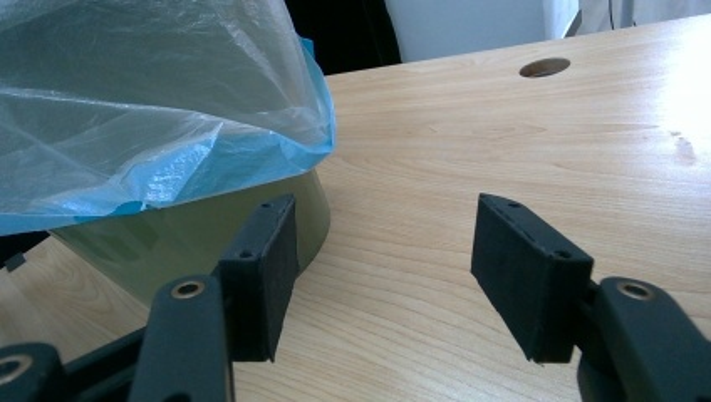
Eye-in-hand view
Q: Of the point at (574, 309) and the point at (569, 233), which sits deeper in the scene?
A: The point at (569, 233)
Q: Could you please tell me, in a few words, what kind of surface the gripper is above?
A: A light wooden tabletop
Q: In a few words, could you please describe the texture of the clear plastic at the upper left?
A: Wrinkled and shiny
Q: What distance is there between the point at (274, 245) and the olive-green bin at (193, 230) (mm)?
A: 135 millimetres
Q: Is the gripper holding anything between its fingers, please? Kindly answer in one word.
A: No
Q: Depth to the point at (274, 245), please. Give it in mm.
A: 84 millimetres
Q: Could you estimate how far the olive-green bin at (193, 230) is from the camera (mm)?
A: 200 millimetres
